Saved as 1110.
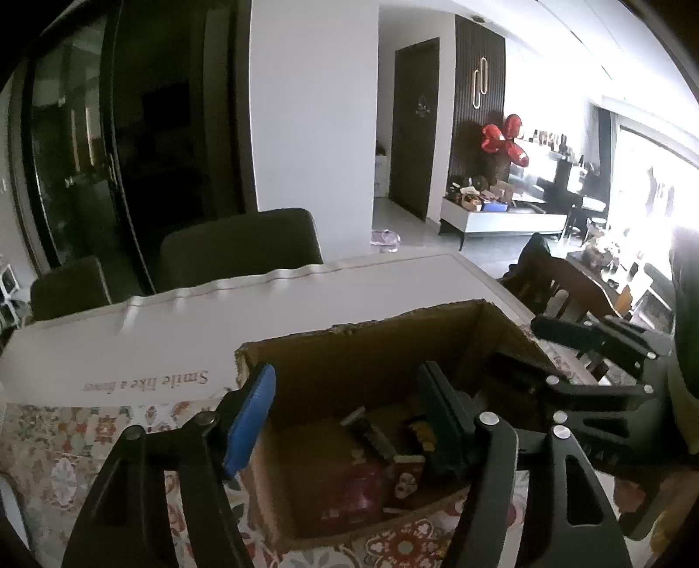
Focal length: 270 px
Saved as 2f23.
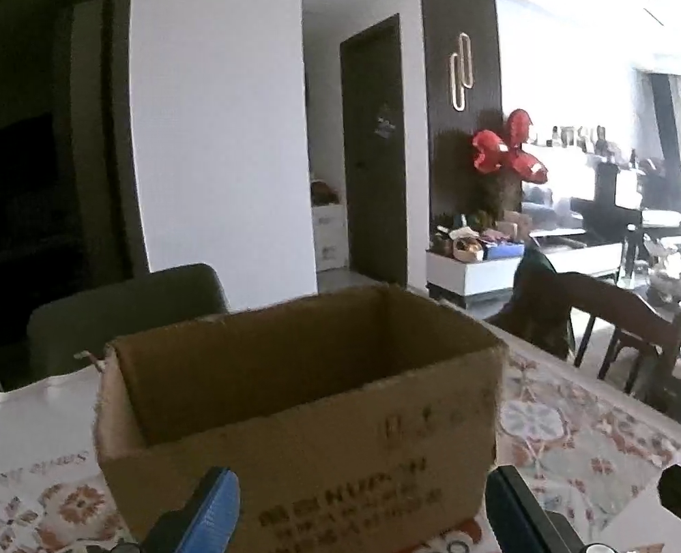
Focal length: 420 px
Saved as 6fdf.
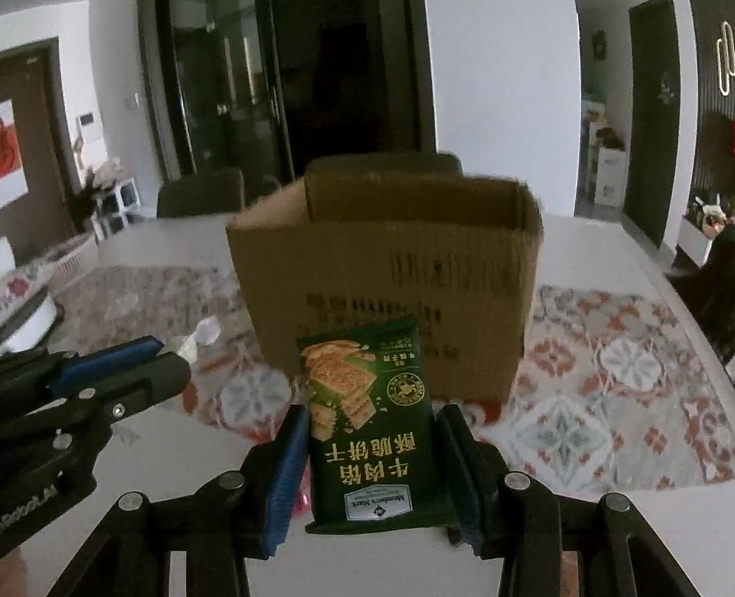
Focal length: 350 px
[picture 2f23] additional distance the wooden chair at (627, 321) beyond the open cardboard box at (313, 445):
14.9 inches
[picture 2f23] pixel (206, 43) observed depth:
47.6 inches
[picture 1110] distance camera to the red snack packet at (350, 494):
8.3 inches
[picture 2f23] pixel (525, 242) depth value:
105.7 inches
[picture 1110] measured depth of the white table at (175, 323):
16.7 inches
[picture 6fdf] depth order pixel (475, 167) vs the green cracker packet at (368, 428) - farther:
Pixel (475, 167)
